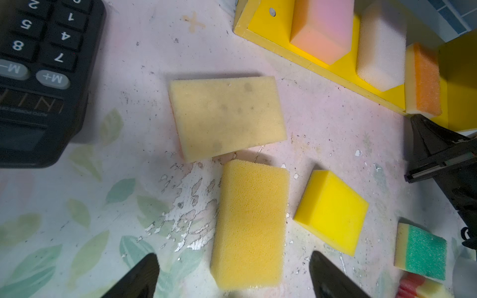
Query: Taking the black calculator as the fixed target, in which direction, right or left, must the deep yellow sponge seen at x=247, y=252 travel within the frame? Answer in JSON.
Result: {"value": "left"}
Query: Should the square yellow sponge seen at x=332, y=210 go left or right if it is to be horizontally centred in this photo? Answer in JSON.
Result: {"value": "left"}
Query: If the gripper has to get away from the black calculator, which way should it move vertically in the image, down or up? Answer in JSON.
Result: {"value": "down"}
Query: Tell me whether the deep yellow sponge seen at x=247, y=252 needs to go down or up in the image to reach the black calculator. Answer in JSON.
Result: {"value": "up"}
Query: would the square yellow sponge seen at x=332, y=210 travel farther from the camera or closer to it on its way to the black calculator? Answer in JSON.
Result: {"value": "closer"}
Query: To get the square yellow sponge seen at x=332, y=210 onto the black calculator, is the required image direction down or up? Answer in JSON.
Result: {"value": "up"}
